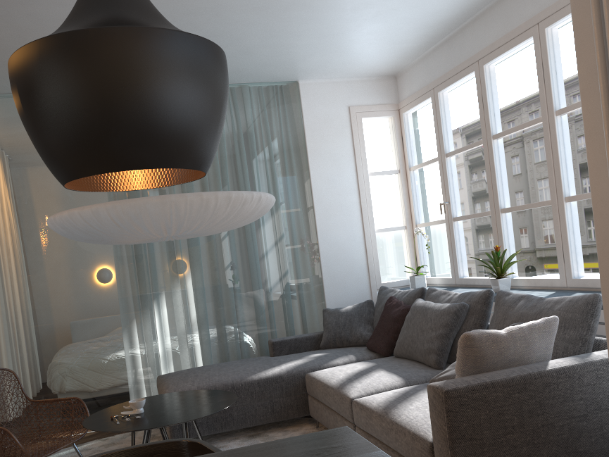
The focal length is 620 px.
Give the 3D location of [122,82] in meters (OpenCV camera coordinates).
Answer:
(-0.30, -0.24, 1.06)

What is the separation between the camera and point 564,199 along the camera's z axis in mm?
3856

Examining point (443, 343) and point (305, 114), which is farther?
point (305, 114)

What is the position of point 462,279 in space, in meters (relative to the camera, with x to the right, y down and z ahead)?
(1.30, 0.42, 5.09)

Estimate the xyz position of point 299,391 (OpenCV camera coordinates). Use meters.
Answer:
(-0.03, 1.15, 4.31)

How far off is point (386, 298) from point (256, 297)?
1.17 meters

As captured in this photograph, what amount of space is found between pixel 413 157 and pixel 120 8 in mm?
39385

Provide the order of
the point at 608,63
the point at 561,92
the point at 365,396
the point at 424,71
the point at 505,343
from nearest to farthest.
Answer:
1. the point at 608,63
2. the point at 505,343
3. the point at 365,396
4. the point at 424,71
5. the point at 561,92

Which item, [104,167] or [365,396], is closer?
[104,167]

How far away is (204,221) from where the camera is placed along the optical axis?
3689mm

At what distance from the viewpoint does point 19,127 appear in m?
5.04

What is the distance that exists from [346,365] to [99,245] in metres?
2.30

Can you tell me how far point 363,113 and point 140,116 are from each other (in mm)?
4911

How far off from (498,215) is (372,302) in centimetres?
128

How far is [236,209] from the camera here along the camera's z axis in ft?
12.2

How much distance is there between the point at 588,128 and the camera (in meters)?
2.30

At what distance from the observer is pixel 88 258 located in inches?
201

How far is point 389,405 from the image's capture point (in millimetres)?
3085

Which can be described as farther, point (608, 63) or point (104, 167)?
point (608, 63)

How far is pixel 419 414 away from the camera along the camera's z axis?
2838mm

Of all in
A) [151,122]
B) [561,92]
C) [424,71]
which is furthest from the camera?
[561,92]

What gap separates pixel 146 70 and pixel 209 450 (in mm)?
1247

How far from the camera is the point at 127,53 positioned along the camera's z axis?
106 centimetres
